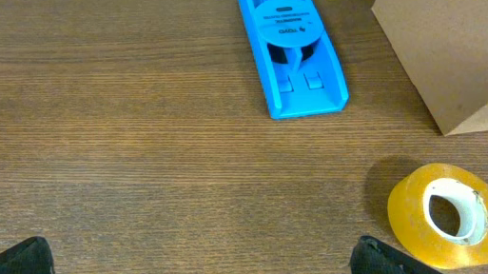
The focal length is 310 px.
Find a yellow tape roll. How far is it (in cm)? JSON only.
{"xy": [474, 247], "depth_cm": 15.9}
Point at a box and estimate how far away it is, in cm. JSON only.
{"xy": [439, 9], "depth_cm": 19.6}
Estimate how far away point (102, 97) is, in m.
0.24
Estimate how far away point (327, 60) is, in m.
0.22
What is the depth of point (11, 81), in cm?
25.0
